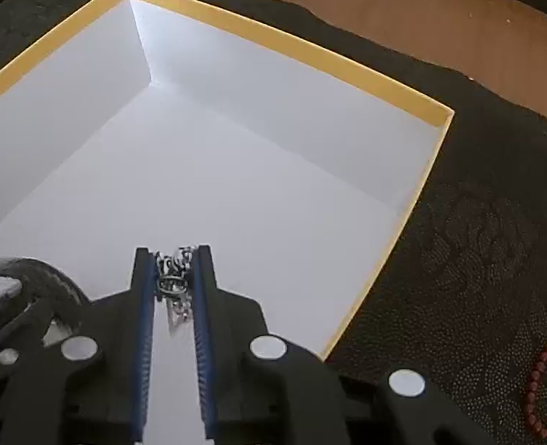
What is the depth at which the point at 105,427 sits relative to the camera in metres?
0.07

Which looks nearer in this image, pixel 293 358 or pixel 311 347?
pixel 293 358

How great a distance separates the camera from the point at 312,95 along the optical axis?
267mm

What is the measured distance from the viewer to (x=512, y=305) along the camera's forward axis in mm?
285

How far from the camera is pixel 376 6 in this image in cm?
115.4

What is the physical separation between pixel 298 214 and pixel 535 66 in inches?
45.34

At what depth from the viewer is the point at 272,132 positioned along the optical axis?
1.061ft

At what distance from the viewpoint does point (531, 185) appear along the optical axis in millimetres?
331

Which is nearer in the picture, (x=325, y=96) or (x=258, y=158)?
(x=325, y=96)

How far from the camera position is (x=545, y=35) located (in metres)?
1.14

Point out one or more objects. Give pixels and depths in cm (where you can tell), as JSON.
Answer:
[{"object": "dark patterned cloth", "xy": [535, 259], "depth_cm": 30.1}, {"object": "silver chain", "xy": [172, 285]}]

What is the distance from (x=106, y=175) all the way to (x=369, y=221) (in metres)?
0.20

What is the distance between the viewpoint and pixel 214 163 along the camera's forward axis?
325mm

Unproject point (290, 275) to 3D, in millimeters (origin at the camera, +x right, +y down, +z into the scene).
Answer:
(11, 34, 288)

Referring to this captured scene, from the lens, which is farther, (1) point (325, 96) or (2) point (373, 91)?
(1) point (325, 96)

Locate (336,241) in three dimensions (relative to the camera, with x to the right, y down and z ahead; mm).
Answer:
(43, 13, 300)

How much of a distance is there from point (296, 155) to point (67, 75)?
176mm

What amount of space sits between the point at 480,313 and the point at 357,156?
14.0 cm
